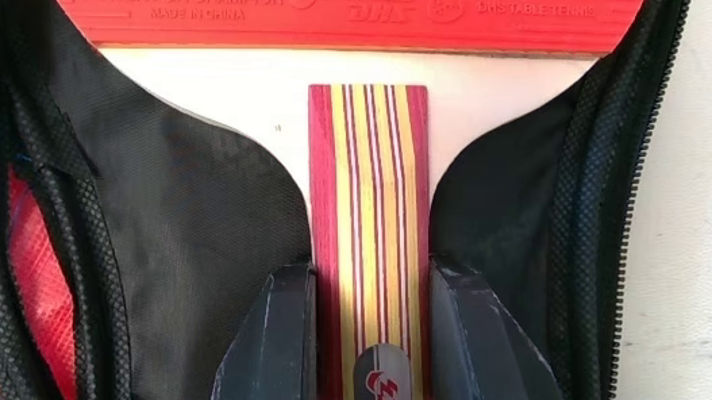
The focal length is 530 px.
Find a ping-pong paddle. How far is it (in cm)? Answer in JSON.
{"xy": [195, 6], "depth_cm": 10.2}
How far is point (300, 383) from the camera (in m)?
0.079
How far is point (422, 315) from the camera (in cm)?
10.8
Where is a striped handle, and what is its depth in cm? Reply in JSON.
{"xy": [366, 129], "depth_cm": 10.5}
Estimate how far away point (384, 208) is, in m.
0.105
